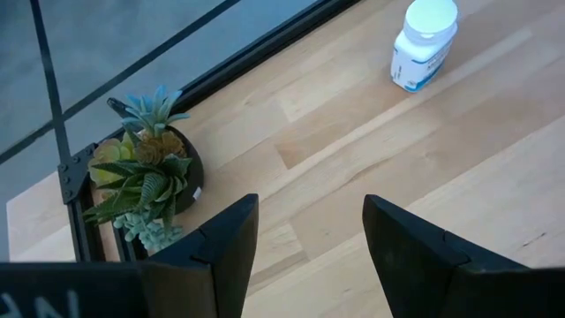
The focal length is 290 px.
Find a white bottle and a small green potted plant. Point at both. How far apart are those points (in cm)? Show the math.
White bottle: pixel (425, 39), depth ~ 23.6 cm
Small green potted plant: pixel (144, 166), depth ~ 24.6 cm
Gap across the image ~ 26.1 cm
Depth gap = 24.6 - 23.6 = 1.0 cm
Distance = sqrt(gap across the image**2 + depth gap**2) = sqrt(26.1**2 + 1.0**2) = 26.1 cm
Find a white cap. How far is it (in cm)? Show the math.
Pixel: (430, 20)
Opposite edges: (404, 20), (455, 20)
Span in the image = 455 - 404 = 51 px
Actual span ~ 3.9 cm
Distance = focal length * actual span / span in the image = 290 * 3.9 / 51 = 22.2 cm
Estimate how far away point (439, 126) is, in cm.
28.7
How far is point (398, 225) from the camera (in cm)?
7.8
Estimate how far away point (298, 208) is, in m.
0.300
